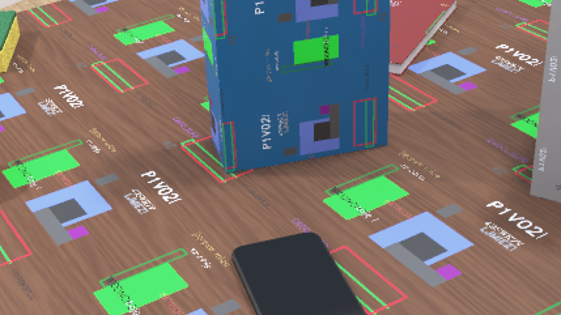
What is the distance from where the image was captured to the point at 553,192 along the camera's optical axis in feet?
2.701

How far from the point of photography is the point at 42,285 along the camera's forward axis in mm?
753

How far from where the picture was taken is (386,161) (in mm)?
889

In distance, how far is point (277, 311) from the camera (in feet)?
2.319

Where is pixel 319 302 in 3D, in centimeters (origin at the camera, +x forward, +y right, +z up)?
(71.4, 2.8, -10.6)

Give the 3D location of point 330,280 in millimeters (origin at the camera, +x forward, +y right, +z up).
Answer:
(735, 37, -92)

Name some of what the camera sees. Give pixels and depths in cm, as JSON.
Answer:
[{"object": "phone", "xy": [307, 307], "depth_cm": 71.0}, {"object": "box", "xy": [296, 33], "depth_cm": 82.6}]

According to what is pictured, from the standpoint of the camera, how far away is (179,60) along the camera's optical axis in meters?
1.083

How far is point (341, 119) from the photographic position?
34.76 inches

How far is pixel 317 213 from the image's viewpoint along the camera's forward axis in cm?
82.3

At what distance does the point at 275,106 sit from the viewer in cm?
85.7
